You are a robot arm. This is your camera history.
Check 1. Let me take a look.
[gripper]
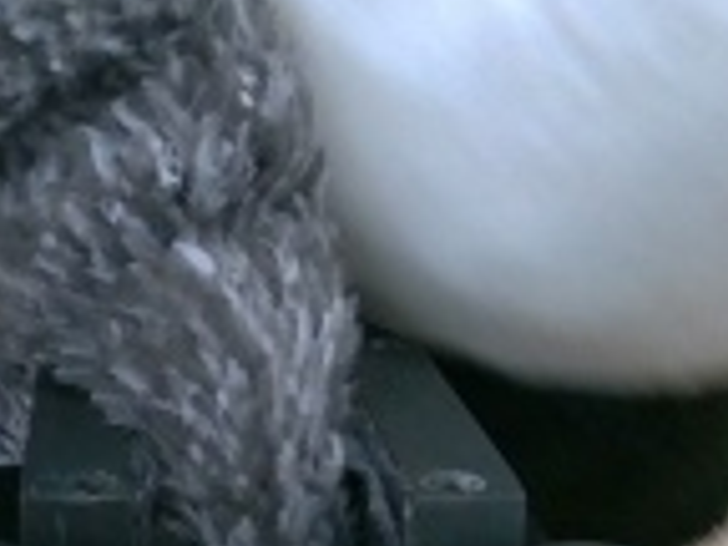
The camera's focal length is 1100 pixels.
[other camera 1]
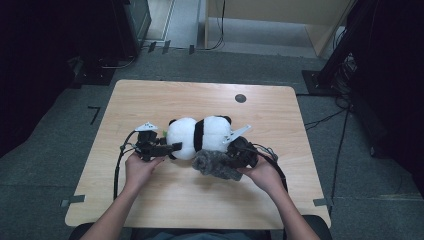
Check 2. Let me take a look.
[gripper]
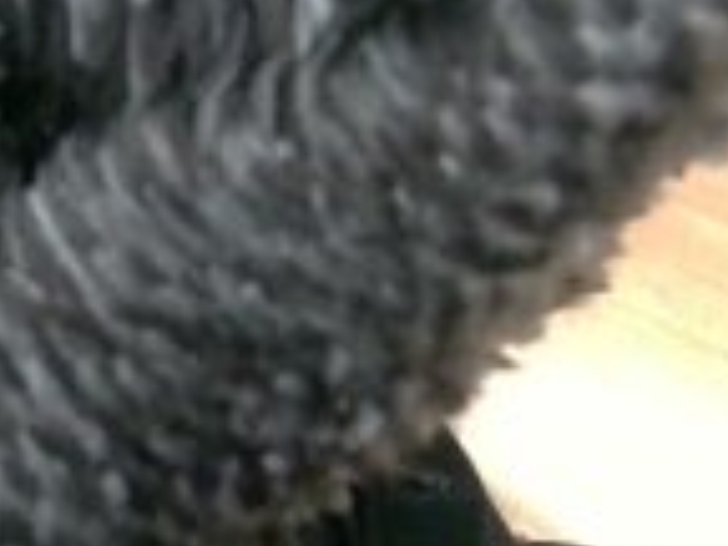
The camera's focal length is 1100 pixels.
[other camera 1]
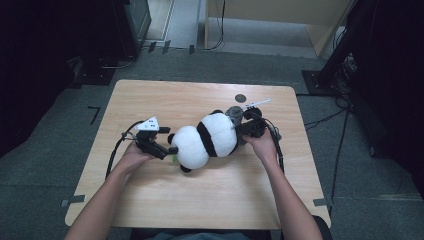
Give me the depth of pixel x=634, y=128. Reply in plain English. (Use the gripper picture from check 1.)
Looking through the camera, pixel x=634, y=128 is about 107 mm away.
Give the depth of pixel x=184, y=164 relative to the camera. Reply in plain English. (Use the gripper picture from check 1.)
Seen from the camera, pixel x=184, y=164 lies at a depth of 83 mm.
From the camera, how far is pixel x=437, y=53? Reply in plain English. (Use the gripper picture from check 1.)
Seen from the camera, pixel x=437, y=53 lies at a depth of 107 mm.
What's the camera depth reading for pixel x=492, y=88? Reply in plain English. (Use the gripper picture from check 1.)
The distance from the camera to pixel x=492, y=88 is 108 mm.
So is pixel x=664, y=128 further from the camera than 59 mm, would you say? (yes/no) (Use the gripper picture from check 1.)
Yes.
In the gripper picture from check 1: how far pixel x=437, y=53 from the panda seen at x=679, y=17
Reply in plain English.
The vector from pixel x=437, y=53 to the panda seen at x=679, y=17 has a length of 20 mm.
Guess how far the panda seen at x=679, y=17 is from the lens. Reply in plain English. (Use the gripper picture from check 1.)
From where the picture was taken, the panda seen at x=679, y=17 is about 103 mm away.
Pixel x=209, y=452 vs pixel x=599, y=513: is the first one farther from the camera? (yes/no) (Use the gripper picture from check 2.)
No.
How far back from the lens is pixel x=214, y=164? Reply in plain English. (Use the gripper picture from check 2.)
Pixel x=214, y=164 is at a depth of 64 mm.
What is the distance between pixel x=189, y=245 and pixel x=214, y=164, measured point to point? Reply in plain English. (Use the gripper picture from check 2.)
The 3D distance between pixel x=189, y=245 and pixel x=214, y=164 comes to 5 mm.
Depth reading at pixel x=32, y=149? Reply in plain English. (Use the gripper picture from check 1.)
The camera is separated from pixel x=32, y=149 by 84 mm.
